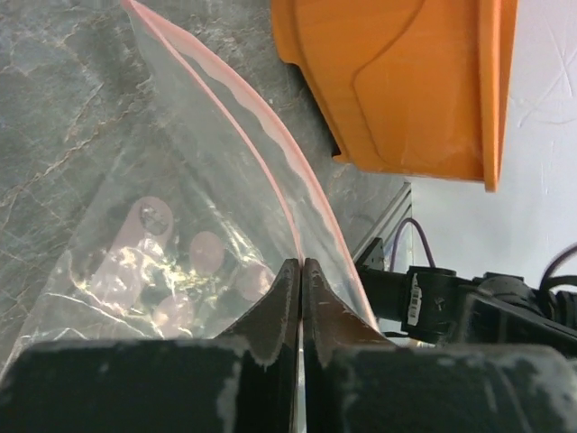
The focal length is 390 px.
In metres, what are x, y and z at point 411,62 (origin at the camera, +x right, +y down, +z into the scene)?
(0.087, -0.109, 0.271)

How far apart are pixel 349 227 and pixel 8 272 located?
382mm

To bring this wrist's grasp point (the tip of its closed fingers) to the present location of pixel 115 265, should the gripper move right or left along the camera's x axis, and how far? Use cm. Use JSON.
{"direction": "left", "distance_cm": 9.8}

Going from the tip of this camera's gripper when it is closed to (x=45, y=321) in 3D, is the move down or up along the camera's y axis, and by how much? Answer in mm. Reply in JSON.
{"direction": "down", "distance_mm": 30}

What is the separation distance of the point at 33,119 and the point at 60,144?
0.015 metres

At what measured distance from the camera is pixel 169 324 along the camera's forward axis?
25.0 cm

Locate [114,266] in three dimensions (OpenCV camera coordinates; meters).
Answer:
(-0.094, 0.027, 0.213)

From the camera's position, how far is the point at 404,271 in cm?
76.8

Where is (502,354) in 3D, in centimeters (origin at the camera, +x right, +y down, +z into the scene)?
(1.8, 1.2, 3.2)

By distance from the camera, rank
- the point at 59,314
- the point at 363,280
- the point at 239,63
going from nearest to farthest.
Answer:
the point at 59,314 → the point at 239,63 → the point at 363,280

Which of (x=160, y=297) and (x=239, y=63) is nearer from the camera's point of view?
(x=160, y=297)

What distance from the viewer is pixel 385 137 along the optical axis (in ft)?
1.152

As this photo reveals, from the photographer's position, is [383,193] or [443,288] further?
[383,193]

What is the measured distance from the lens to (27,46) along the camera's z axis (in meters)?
0.170

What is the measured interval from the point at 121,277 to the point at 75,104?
9.2 cm

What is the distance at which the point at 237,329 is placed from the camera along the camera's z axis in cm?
8.3

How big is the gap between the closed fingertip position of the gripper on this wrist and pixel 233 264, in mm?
160

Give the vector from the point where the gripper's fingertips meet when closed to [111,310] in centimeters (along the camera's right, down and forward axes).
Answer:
(-10.0, 3.2, 6.5)

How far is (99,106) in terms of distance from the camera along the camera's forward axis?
7.83 inches

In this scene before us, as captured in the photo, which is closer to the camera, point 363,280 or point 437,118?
point 437,118

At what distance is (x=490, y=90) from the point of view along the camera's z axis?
25.7cm

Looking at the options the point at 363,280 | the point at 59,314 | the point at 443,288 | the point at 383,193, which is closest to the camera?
the point at 59,314

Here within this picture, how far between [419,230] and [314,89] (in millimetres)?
526

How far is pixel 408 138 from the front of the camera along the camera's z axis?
338 millimetres

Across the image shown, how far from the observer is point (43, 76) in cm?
17.6

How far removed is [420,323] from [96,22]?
1.335 ft

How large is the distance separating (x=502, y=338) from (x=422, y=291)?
20.5 centimetres
